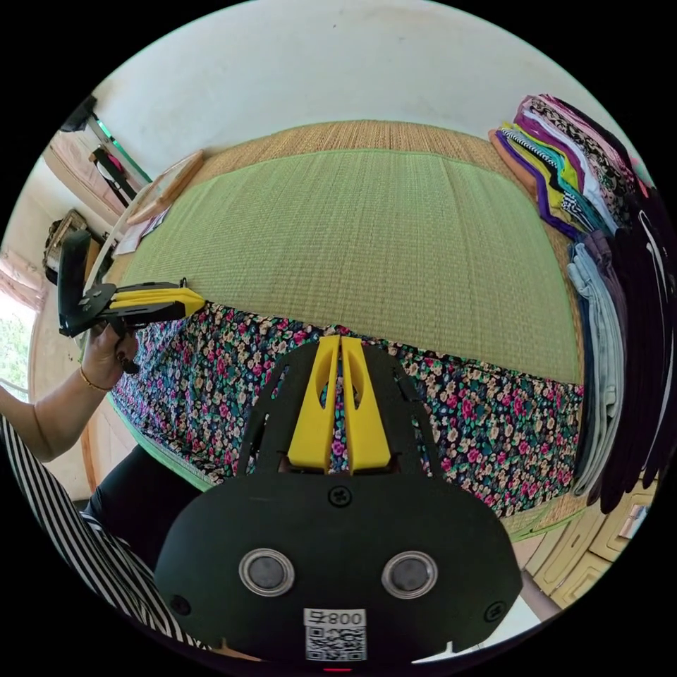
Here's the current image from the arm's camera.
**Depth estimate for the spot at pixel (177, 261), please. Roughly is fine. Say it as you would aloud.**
two hundred eighty-three millimetres

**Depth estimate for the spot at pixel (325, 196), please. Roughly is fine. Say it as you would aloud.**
two hundred fifty-two millimetres

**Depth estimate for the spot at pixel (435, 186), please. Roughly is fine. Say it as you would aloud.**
two hundred twenty-five millimetres

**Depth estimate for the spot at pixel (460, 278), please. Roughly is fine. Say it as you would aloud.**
one hundred ninety millimetres

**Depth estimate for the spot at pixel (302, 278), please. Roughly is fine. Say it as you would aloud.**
two hundred twenty-one millimetres

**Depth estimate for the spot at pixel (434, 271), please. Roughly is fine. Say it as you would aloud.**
one hundred ninety-eight millimetres

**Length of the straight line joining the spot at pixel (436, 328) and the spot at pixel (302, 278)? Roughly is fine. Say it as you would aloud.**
one hundred fifty-six millimetres

